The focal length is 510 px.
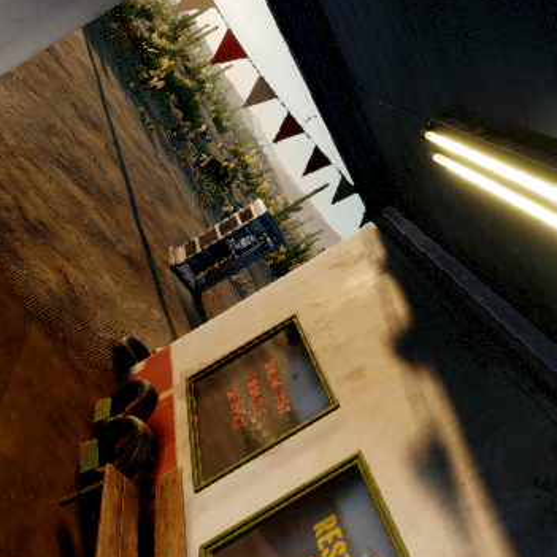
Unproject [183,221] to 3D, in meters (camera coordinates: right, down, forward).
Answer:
(-3.13, -1.90, 17.69)

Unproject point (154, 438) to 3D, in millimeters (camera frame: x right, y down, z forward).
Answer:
(-1338, 1782, 5718)

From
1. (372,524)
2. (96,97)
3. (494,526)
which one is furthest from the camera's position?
(96,97)

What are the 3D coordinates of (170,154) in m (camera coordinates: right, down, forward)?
(-4.65, -5.44, 23.31)

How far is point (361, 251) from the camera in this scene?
6512 mm

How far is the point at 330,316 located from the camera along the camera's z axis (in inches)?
228

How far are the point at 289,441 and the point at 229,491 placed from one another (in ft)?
2.24

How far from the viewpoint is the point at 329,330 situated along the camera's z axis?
560cm

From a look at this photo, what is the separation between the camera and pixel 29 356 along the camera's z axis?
552 cm

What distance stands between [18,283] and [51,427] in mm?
1933

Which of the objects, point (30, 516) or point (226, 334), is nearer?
point (30, 516)

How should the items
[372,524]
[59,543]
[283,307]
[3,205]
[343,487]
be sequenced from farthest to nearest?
1. [3,205]
2. [283,307]
3. [59,543]
4. [343,487]
5. [372,524]

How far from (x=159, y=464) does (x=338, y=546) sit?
2358 mm

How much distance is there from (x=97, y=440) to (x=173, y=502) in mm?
1189

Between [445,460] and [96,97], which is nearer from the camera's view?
[445,460]

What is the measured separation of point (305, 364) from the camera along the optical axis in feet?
17.9

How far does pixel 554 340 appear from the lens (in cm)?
373

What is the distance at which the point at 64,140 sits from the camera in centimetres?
1068

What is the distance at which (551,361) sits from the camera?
3.63 metres

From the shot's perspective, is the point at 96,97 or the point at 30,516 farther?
the point at 96,97

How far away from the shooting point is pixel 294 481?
4282mm

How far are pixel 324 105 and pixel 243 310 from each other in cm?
279

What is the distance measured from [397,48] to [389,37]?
0.11 metres
